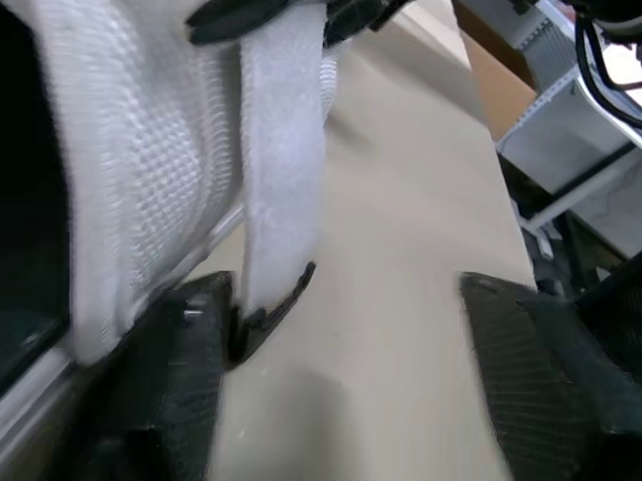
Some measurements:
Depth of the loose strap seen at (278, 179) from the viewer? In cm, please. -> Approximately 8.1 cm.
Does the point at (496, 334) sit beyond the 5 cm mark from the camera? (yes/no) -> Yes.
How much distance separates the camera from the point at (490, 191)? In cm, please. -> Approximately 23.6 cm.
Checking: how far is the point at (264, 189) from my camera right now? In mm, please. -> Approximately 78 mm.
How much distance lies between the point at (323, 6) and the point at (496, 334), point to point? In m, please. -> Approximately 0.066 m.
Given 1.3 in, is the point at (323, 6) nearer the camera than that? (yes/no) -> No.
